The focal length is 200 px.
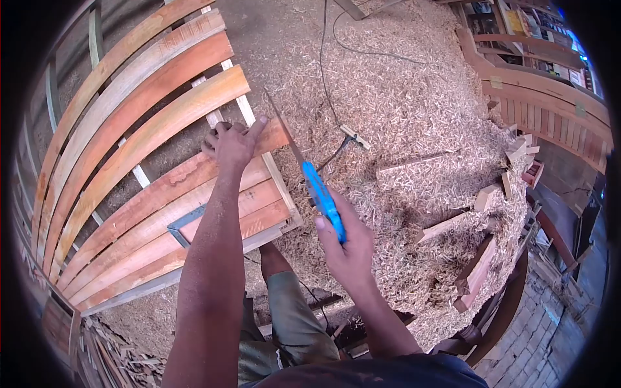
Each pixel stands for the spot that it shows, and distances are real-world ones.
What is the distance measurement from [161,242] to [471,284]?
93.0cm

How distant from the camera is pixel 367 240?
27.0 cm

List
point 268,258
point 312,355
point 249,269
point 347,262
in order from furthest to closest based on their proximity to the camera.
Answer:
point 249,269
point 268,258
point 312,355
point 347,262

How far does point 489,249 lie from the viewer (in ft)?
1.566

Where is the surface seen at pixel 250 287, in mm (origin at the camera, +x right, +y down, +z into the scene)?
(-411, 558, 1109)

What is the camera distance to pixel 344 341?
761 mm

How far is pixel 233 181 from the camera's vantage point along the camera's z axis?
0.327 metres

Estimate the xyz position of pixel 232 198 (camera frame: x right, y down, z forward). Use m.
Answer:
(-0.140, -0.001, 0.311)

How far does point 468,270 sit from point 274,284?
1.962 feet

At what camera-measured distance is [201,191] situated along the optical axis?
0.470 metres

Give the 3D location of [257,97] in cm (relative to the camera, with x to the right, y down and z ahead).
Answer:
(-24.2, -41.9, 71.7)

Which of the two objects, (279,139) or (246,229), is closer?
(279,139)

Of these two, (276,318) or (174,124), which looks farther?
(276,318)

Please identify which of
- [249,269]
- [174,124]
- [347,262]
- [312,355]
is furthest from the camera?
[249,269]

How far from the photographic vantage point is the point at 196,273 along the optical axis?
18.9cm

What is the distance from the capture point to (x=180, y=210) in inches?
18.51

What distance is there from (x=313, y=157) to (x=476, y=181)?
71.4 cm

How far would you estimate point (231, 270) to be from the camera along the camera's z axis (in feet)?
0.775

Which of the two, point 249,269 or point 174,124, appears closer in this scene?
point 174,124

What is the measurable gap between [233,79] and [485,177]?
98.3 centimetres

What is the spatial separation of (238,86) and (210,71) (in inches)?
3.65

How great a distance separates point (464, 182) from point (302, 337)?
0.791m

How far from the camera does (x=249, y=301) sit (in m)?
0.636
